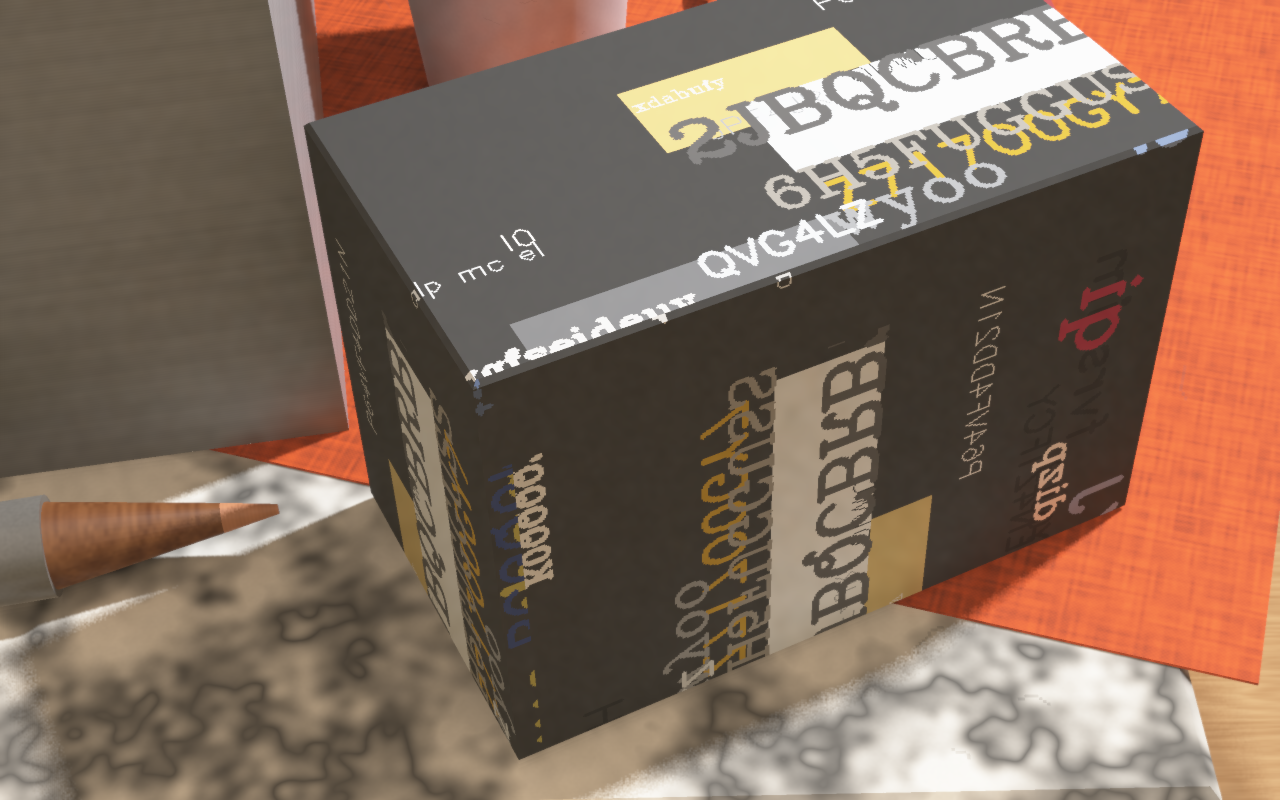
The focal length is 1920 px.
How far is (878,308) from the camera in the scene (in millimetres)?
282

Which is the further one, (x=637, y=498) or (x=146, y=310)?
(x=146, y=310)

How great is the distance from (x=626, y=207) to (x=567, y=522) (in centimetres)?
4.7

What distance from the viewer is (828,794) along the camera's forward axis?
0.307 m

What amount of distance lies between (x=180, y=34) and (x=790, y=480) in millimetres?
119

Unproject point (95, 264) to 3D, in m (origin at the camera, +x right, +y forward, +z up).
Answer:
(-0.094, 0.332, 0.023)

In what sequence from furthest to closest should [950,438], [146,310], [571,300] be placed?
[146,310], [950,438], [571,300]

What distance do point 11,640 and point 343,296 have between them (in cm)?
8.6

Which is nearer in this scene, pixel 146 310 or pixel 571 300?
pixel 571 300

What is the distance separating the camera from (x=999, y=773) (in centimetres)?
30.9

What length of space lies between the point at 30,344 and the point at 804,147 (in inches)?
5.74

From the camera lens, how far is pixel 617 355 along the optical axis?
10.35 inches

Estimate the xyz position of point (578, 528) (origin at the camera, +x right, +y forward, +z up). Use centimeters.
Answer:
(-0.9, 28.2, -1.9)

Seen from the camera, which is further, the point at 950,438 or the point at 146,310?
the point at 146,310

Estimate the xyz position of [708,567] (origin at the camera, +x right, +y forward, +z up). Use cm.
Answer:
(1.1, 30.2, -2.6)

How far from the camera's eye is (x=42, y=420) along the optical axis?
0.355 meters

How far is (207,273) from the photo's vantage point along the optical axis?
1.108ft

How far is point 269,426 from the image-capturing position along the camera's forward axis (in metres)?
0.365

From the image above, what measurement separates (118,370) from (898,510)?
14.3 centimetres

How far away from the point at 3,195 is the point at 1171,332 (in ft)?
0.726

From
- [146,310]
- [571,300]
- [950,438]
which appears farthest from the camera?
[146,310]

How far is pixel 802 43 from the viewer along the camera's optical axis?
0.309m

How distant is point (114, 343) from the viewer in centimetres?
34.5
